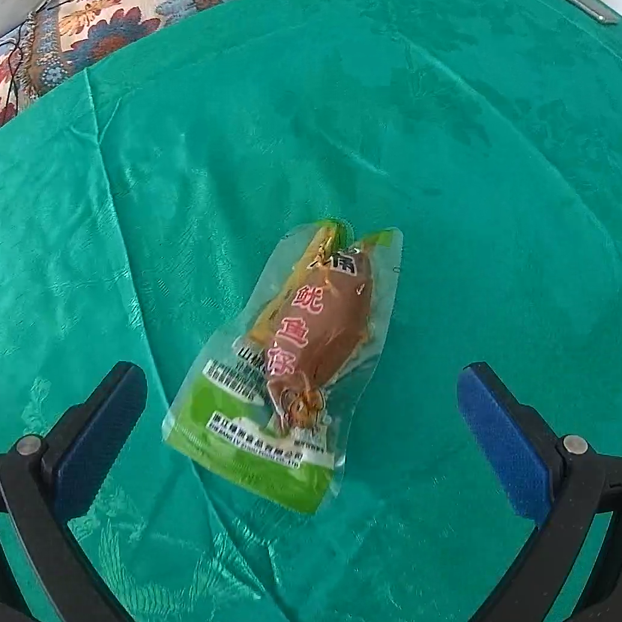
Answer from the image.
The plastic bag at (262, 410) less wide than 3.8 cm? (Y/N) N
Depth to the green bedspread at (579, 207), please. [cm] In camera coordinates, the green bedspread at (579, 207) has a depth of 16.7 cm.
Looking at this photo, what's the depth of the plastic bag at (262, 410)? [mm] From where the picture was taken, the plastic bag at (262, 410) is about 124 mm away.
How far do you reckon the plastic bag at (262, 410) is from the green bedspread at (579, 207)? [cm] Going straight from the plastic bag at (262, 410) to the green bedspread at (579, 207) covers 20.0 cm.
